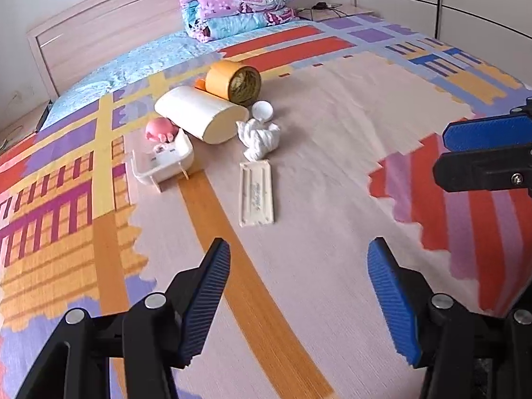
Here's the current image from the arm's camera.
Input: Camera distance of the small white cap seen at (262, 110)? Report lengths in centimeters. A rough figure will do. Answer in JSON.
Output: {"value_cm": 28}
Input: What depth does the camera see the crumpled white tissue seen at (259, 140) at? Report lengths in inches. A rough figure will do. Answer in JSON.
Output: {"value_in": 9}
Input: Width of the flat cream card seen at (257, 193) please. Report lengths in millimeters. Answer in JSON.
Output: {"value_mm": 26}
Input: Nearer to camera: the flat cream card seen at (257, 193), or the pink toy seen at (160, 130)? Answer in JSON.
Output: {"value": "flat cream card"}
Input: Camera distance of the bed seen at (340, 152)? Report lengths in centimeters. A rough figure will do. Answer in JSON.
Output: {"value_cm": 25}
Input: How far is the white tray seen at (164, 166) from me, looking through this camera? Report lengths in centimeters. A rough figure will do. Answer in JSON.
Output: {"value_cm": 21}
